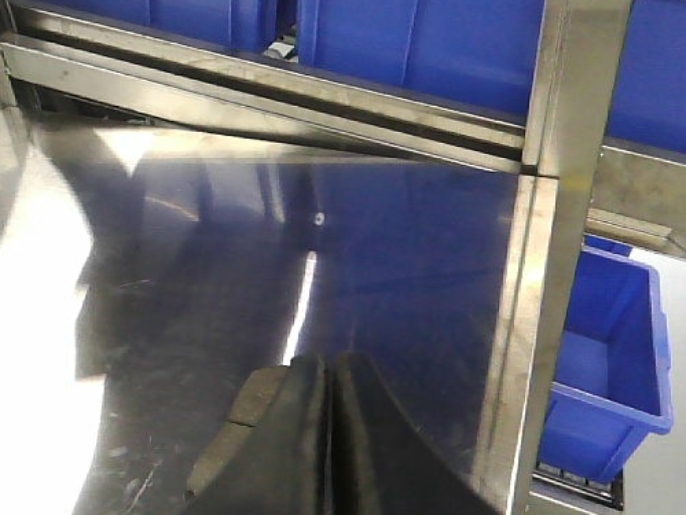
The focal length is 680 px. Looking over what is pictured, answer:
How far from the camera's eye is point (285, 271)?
1.705ft

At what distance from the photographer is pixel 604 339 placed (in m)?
1.30

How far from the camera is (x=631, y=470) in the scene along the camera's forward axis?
4.340 feet

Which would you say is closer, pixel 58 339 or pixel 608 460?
pixel 58 339

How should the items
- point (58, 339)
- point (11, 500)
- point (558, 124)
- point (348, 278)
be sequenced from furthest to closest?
point (558, 124)
point (348, 278)
point (58, 339)
point (11, 500)

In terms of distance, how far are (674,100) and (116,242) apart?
0.52 meters

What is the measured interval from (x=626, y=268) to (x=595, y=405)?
1.185 ft

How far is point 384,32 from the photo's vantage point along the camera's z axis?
2.253ft

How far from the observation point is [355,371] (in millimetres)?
111

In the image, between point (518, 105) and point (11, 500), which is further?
point (518, 105)

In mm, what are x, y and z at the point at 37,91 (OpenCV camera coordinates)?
(-355, -194, 781)

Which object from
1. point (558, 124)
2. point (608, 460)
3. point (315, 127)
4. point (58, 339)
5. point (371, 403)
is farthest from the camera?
point (608, 460)

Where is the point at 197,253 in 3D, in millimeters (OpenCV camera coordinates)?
(-116, -3, 540)

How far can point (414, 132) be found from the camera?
2.242 ft

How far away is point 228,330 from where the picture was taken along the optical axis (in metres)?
0.47

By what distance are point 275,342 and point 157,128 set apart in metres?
0.36

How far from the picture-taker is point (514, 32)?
643 millimetres

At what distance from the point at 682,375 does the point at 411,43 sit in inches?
45.71

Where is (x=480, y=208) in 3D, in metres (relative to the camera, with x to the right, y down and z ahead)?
(0.118, -0.043, 0.586)

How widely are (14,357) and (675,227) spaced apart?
0.59 m

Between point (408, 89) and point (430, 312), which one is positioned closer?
point (430, 312)

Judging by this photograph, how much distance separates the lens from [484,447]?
39.0cm

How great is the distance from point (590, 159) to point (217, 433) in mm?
399
